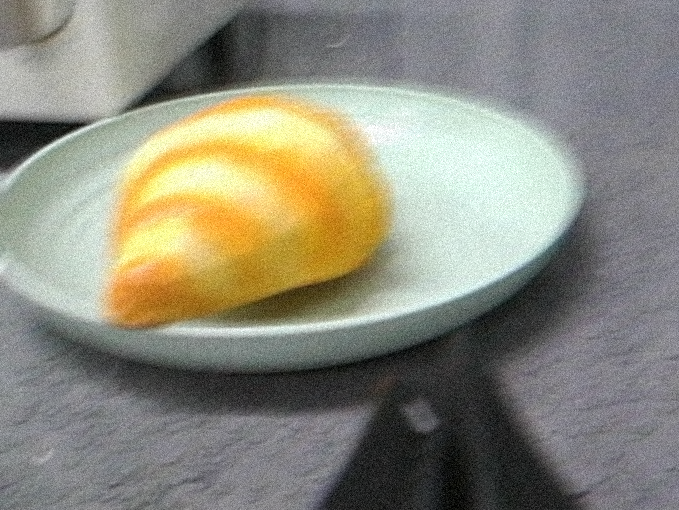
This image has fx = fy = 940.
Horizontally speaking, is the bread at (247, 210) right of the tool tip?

No.

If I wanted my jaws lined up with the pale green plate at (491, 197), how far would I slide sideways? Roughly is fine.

2 cm to the right.

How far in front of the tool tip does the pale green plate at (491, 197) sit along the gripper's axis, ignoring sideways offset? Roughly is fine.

24 cm.

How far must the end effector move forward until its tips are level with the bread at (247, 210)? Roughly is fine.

14 cm.

